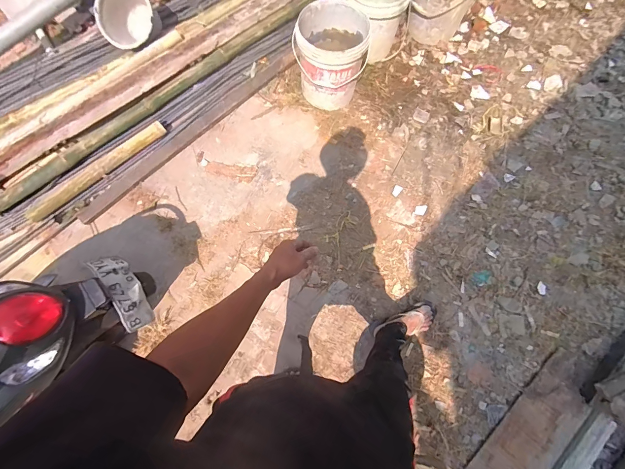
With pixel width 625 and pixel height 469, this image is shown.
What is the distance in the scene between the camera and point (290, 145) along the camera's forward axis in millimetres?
1510

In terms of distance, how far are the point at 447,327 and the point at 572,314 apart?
0.493 m

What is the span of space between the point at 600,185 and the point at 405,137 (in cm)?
87.9

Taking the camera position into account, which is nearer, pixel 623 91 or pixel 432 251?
pixel 432 251

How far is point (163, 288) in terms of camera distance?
4.522 ft

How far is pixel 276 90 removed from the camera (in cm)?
157.5

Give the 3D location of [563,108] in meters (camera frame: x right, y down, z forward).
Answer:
(1.212, -0.609, 1.551)

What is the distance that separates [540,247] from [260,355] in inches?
49.00

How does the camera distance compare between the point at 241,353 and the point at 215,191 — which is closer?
the point at 241,353

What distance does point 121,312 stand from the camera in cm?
96.7

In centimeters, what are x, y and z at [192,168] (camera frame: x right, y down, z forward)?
(-54.7, -30.3, 149.2)

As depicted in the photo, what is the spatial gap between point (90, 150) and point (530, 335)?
6.538 feet

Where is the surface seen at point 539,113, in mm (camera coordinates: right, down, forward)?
(1095, -583, 1549)

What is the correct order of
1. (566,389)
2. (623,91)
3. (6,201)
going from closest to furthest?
(566,389), (6,201), (623,91)

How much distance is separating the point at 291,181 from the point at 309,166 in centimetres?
11.1

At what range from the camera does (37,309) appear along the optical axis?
0.803 metres

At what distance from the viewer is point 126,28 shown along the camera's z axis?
1.523m

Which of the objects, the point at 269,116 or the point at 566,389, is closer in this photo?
the point at 566,389

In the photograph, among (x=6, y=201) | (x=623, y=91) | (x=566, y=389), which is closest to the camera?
(x=566, y=389)

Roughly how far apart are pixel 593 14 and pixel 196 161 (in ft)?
7.124

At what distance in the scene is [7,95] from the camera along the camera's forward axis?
5.313 feet

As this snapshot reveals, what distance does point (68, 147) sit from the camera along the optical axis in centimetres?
143.0

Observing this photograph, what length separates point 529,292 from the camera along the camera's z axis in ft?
4.358
